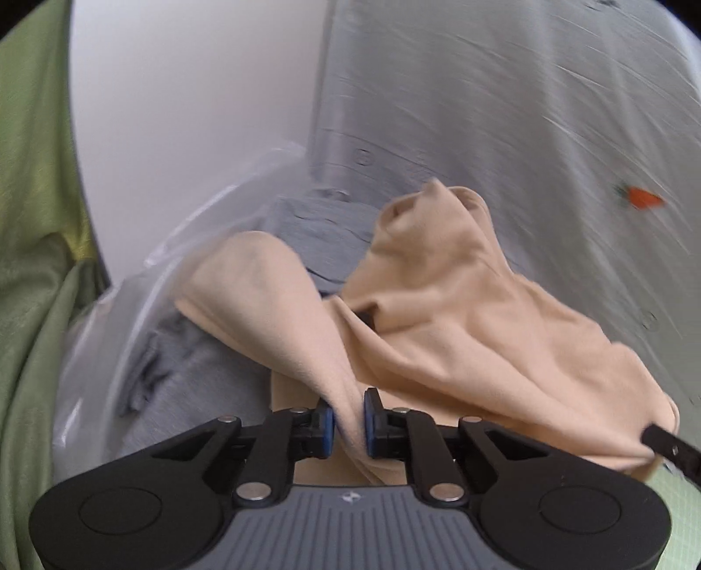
Operator: From where this photo was taken, how far away is the spot at pixel (154, 454)? (Unit: centimeters)
Robot: 7.1 centimeters.
Operator: If I'm looking through this camera, how far away is the spot at pixel (452, 121)? (Unit: centimeters)
Robot: 38.4 centimeters.
Operator: What distance separates the spot at pixel (470, 120) from the camera? (Unit: centimeters)
Robot: 36.6 centimeters.
Operator: What's the extra depth of the spot at pixel (256, 173) beyond the spot at pixel (506, 475)? (Unit: centimeters)
Robot: 32.8 centimeters.
Operator: Camera distance of the spot at pixel (327, 46)? (Unit: centimeters)
Robot: 37.2 centimeters.
Operator: How long would a straight line from the spot at pixel (596, 185) to the spot at pixel (452, 121) be? (Unit: centimeters)
Robot: 21.7 centimeters.
